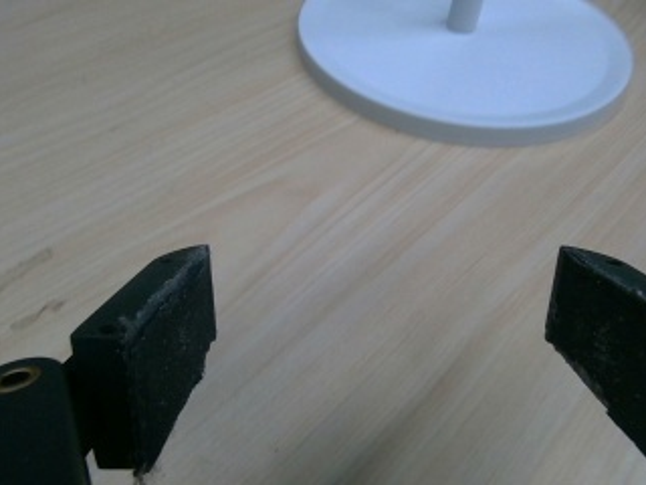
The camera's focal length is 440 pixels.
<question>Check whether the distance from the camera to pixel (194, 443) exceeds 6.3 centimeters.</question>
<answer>yes</answer>
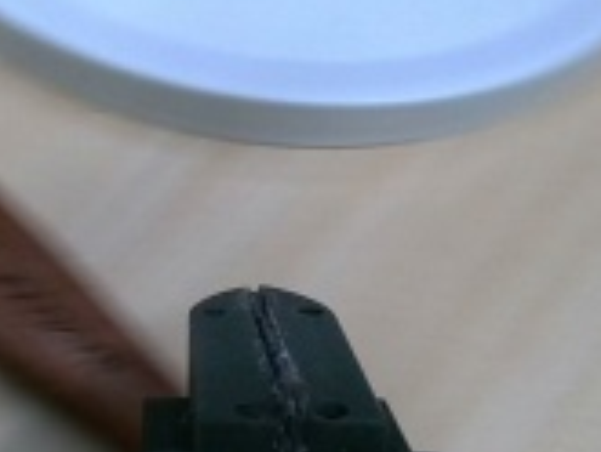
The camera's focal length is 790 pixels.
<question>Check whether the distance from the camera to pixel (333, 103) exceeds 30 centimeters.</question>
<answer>no</answer>
